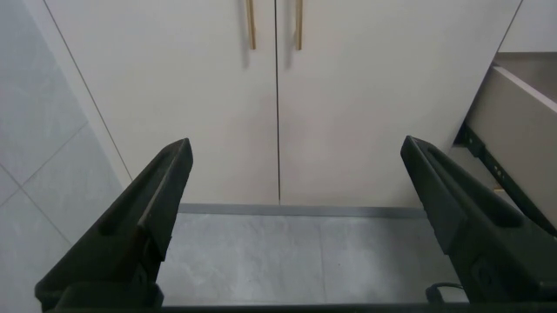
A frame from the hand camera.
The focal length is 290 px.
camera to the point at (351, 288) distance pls 30.1 in
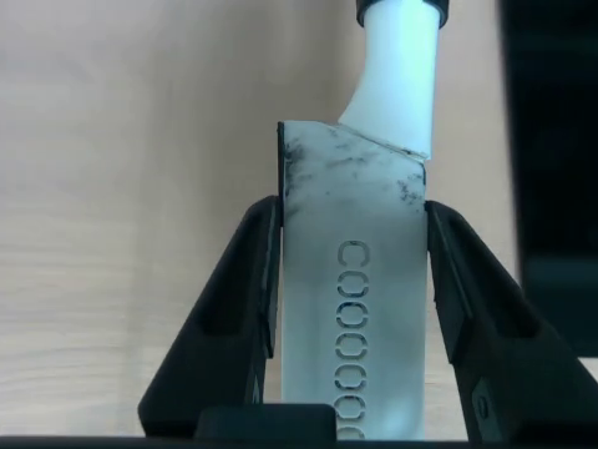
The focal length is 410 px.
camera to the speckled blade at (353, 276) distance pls 4.8 in
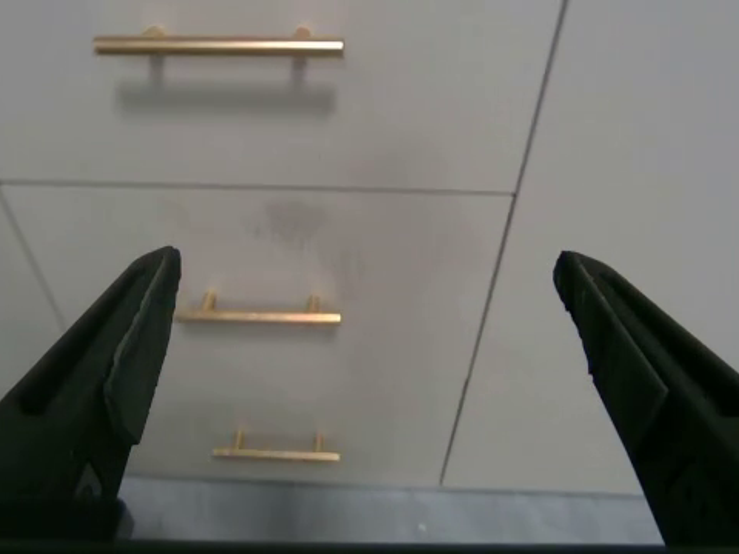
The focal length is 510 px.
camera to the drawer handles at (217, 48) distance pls 11.9 in
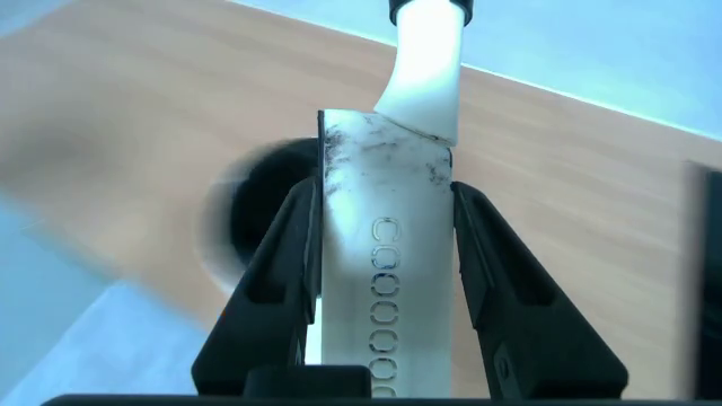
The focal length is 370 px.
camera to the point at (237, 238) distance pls 10.4 in
